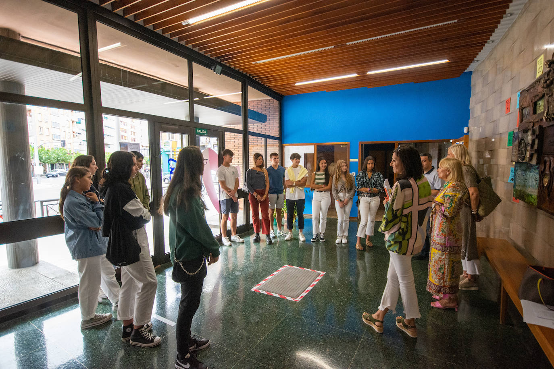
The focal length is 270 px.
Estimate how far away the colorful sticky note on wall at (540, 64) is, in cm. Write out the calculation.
Opposite edges: (540, 55), (539, 76)
Physical size: about 21.4 cm
Apparent size = sqrt((540 - 539)^2 + (76 - 55)^2) = 21 px
Distance = focal length * physical size / apparent size = 270 * 21.4 / 21 = 275.1 cm
